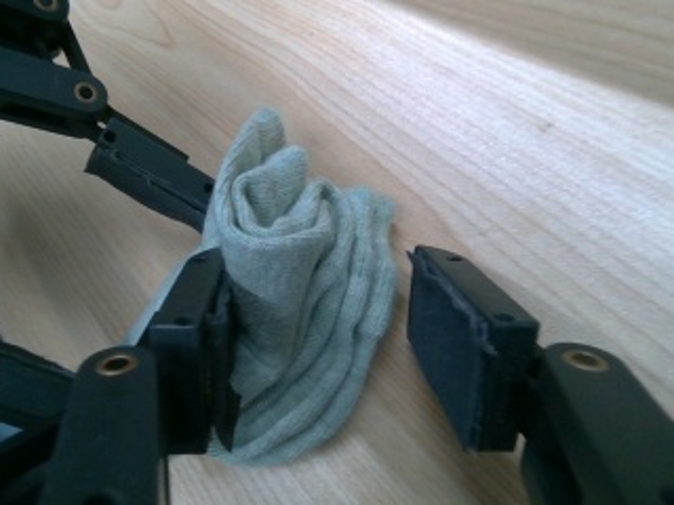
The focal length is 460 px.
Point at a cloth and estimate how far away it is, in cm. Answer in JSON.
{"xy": [298, 230], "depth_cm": 9.1}
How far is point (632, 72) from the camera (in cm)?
10.7
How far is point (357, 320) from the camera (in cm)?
9.6
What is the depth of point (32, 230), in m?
0.182
